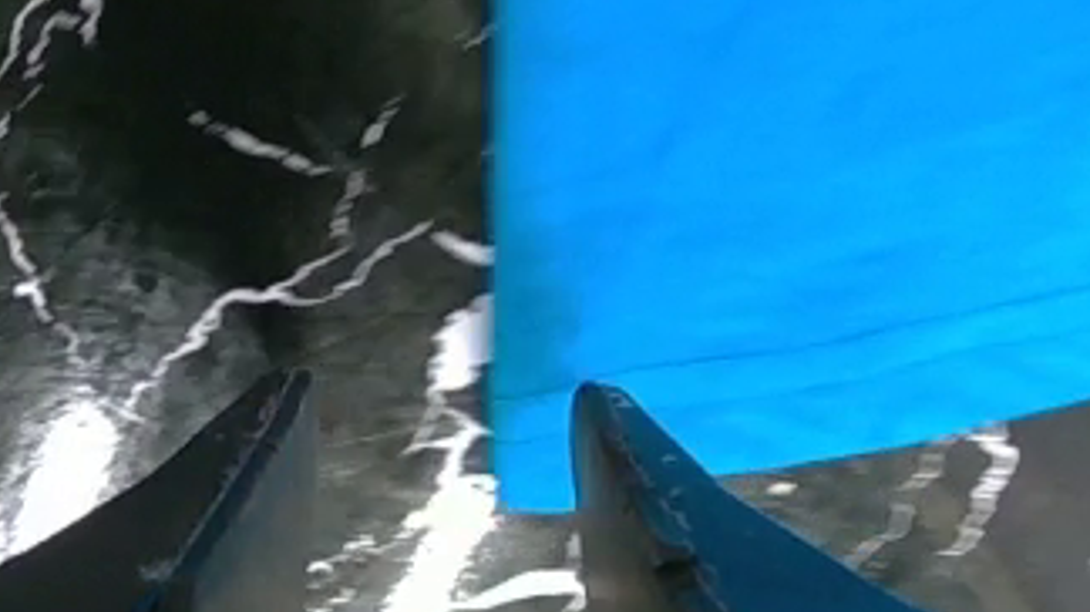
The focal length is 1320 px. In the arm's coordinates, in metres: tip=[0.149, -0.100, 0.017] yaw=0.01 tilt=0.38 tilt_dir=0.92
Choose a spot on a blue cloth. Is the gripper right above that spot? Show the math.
Blue cloth: at (1010, 11)
Where the gripper would land: (422, 356)
Offset right in the image ≈ 0.068 m
Offset up in the image ≈ 0.039 m
Image right, in the arm's axes = (cos(yaw), sin(yaw)) = (cos(0.01), sin(0.01)) = (1.000, 0.010)
Image up, in the arm's axes = (-sin(yaw), cos(yaw)) = (-0.010, 1.000)
Move = offset right × image right + offset up × image up = 0.068 × (1.000, 0.010) + 0.039 × (-0.010, 1.000) = (0.068, 0.040) m
Goal = tip + move = (0.149, -0.100) + (0.068, 0.040) = (0.217, -0.060) m
Length of the move = √(0.068² + 0.040²) = 0.079 m
Lined up (within 0.02 m)? 0.079 ≥ 0.02, so no
